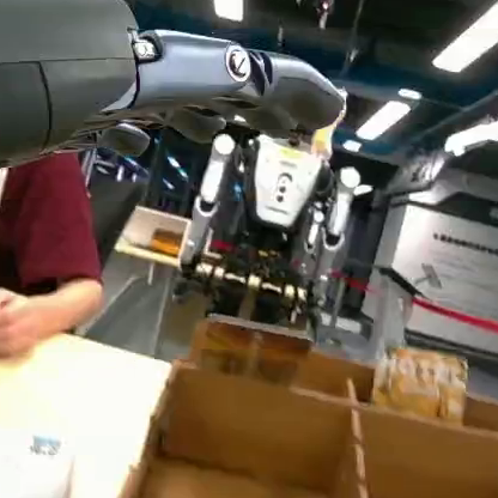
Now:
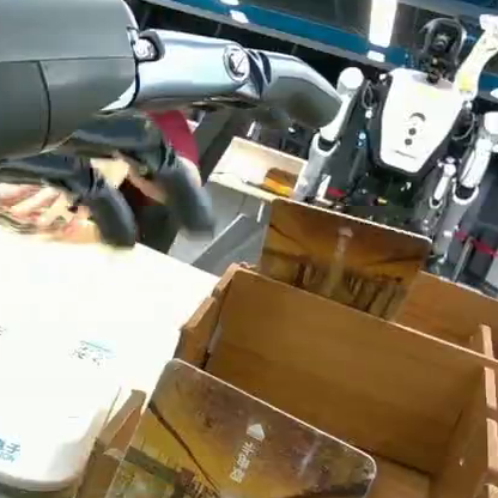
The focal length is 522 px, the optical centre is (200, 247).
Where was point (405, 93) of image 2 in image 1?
[272, 157]
